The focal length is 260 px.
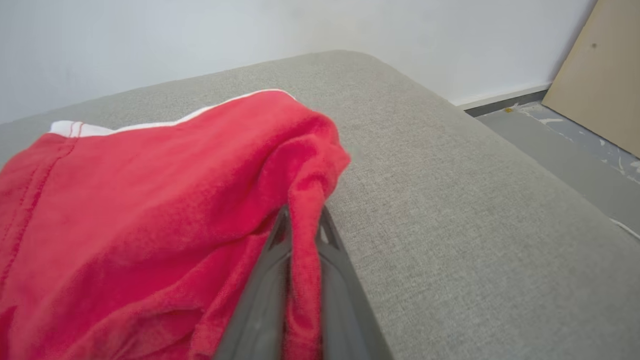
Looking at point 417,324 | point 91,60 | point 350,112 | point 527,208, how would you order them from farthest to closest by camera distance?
1. point 91,60
2. point 350,112
3. point 527,208
4. point 417,324

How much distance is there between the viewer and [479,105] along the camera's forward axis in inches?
33.54

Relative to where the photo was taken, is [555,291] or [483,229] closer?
[555,291]

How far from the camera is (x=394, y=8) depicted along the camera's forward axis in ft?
1.88

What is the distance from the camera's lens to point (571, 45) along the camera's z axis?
825mm

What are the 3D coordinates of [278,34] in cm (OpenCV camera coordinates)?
(-8.0, -28.3, 52.3)

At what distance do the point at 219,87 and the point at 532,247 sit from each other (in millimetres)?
342

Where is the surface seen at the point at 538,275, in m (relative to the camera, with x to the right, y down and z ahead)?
(0.124, 0.054, 0.141)

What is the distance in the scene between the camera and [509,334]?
0.12 meters

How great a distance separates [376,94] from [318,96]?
0.216ft

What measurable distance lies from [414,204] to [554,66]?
41.37 inches

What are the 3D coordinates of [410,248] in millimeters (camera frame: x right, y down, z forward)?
(54, 41, 153)

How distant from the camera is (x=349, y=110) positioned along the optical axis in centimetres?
27.3

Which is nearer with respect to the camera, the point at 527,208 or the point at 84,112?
the point at 527,208

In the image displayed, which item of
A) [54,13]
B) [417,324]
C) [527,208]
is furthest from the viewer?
[54,13]

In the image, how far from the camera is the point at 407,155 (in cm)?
21.7

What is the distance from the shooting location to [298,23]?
52.4 cm

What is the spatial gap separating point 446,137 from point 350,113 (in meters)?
0.09

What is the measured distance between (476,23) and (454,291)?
759 millimetres

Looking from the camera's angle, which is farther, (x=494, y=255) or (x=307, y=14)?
(x=307, y=14)

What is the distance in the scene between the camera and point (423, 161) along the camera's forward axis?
21.1 cm

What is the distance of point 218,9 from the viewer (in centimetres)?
46.7

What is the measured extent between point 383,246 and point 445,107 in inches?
7.60
